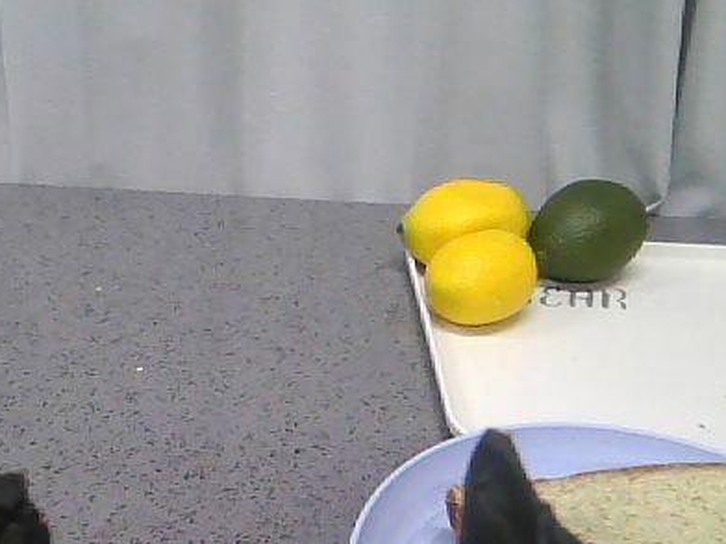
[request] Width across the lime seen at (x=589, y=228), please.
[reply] ~7.1 cm
